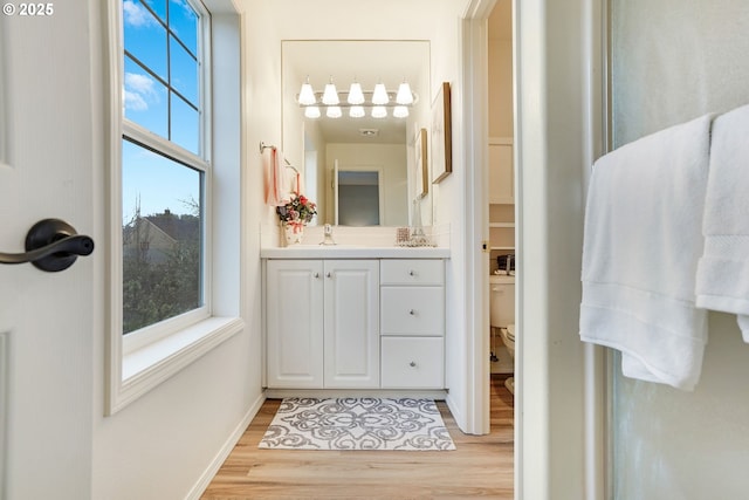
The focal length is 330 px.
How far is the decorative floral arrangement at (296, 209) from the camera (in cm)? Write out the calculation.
Opposite edges: (276, 209), (316, 209)
Physical size ≈ 28.4 cm
Size in the image = 316 − 276 = 40 px
Distance = focal length × physical size ÷ size in the image = 330 × 28.4 ÷ 40 = 234.3 cm
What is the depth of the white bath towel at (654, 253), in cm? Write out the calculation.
Opposite edges: (695, 118), (687, 391)
Physical size ≈ 39.4 cm
Size in the image = √((695 − 687)² + (391 − 118)²) = 273 px
Distance = focal length × physical size ÷ size in the image = 330 × 39.4 ÷ 273 = 47.6 cm
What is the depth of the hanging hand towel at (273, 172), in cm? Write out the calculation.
Opposite edges: (271, 146), (275, 206)
Physical size ≈ 36.5 cm
Size in the image = √((275 − 271)² + (206 − 146)²) = 60 px
Distance = focal length × physical size ÷ size in the image = 330 × 36.5 ÷ 60 = 200.8 cm
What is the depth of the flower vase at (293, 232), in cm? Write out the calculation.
Opposite edges: (294, 221), (294, 245)
Physical size ≈ 16.7 cm
Size in the image = 245 − 221 = 24 px
Distance = focal length × physical size ÷ size in the image = 330 × 16.7 ÷ 24 = 229.6 cm
